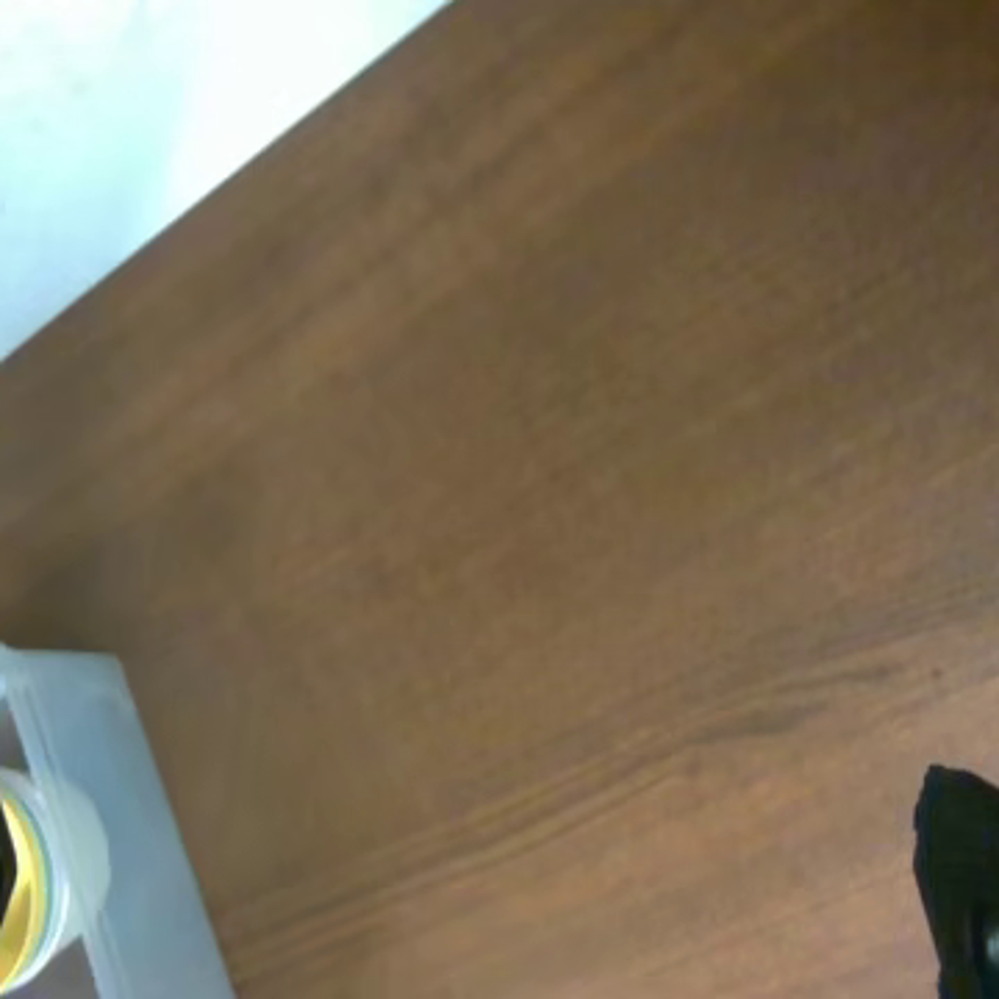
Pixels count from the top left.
Q1. Which way should I jog the tool to line it up with the container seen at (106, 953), left or right?
a: right b: left
A1. b

Q2. For the tool to point directly at the container, does it move up or down in the camera picture?
a: up b: down
A2. b

Q3. Depth to the container, please.
a: 9cm b: 19cm c: 41cm d: 87cm
A3. c

